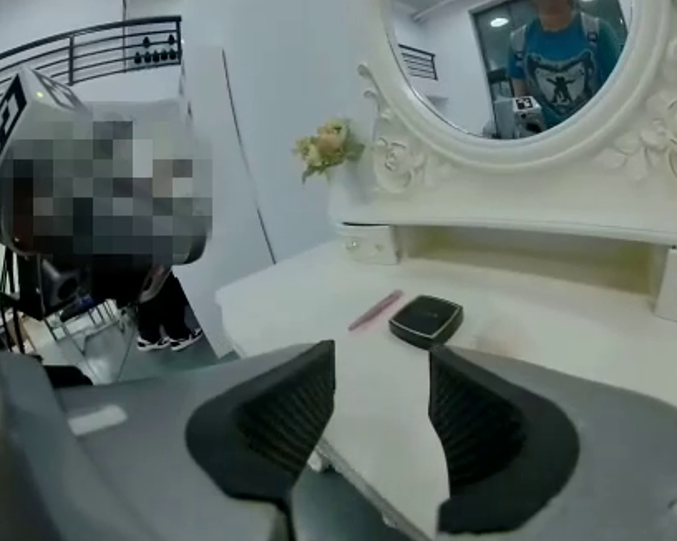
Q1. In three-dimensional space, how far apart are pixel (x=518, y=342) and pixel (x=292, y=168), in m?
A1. 0.991

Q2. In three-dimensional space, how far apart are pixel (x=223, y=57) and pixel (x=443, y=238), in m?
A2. 1.720

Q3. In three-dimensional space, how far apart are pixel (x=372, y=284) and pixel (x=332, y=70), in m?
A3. 0.591

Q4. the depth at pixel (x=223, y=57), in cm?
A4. 118.3

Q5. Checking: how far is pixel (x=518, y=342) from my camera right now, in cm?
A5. 21.2

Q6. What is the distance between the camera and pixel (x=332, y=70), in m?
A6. 0.558

